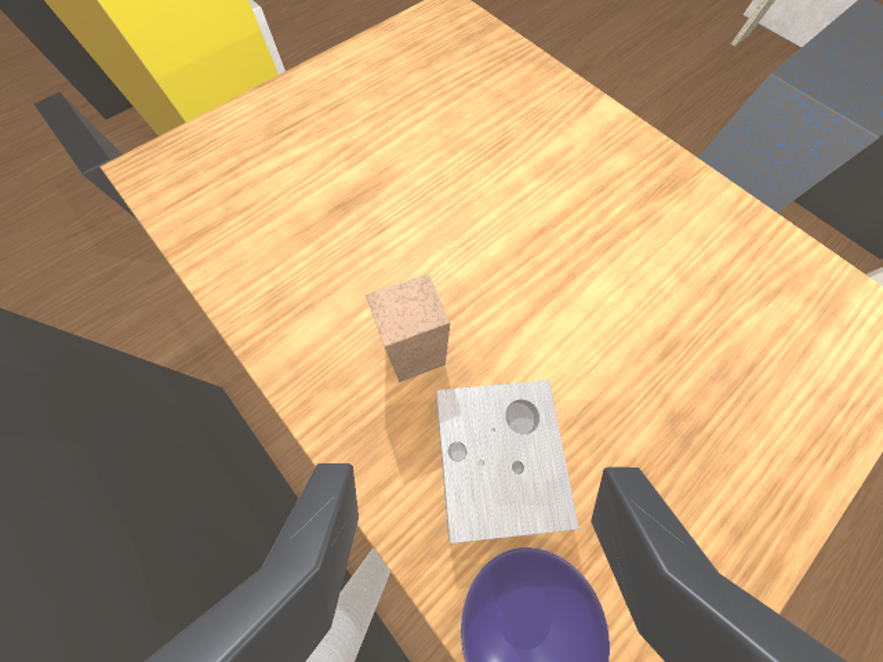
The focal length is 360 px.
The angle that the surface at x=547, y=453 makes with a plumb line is 90 degrees.
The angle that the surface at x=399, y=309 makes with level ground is 0 degrees.
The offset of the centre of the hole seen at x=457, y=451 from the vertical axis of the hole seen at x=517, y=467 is 7 cm.
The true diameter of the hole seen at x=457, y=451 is 2 cm.
